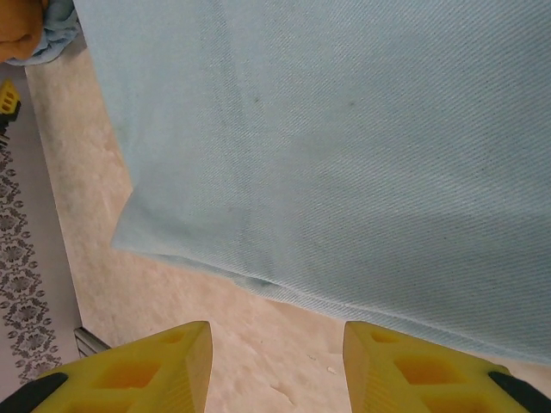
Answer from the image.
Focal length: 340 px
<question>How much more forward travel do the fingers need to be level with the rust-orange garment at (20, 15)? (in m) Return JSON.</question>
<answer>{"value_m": 0.299}</answer>
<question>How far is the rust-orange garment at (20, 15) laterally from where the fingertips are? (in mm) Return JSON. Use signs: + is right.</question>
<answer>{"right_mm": -241}</answer>
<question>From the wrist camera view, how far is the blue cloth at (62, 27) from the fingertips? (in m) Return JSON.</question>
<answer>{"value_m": 0.408}</answer>
